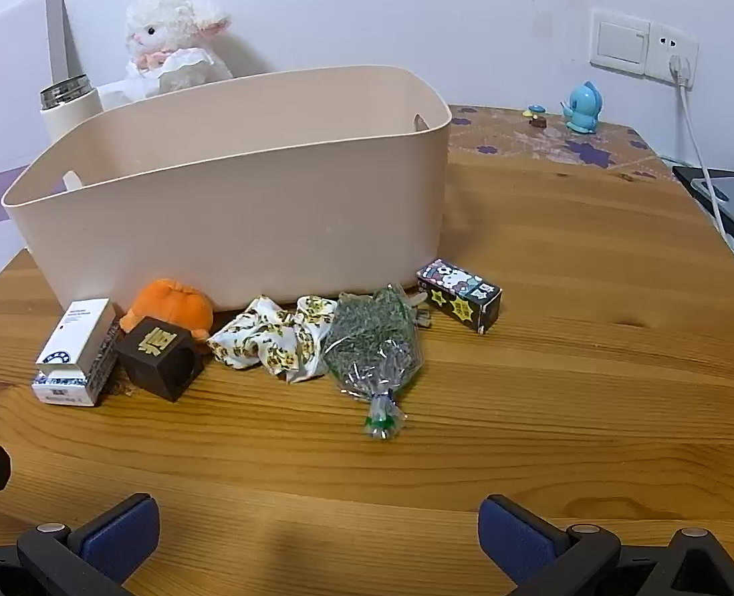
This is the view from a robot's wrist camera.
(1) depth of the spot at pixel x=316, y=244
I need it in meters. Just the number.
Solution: 0.29
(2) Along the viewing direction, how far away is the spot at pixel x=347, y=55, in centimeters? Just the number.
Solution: 67
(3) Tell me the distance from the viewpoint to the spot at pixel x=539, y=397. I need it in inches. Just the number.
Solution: 10
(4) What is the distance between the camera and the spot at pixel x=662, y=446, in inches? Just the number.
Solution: 9
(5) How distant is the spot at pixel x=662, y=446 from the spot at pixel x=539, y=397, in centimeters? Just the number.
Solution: 8
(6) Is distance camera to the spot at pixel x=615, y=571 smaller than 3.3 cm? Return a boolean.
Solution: false
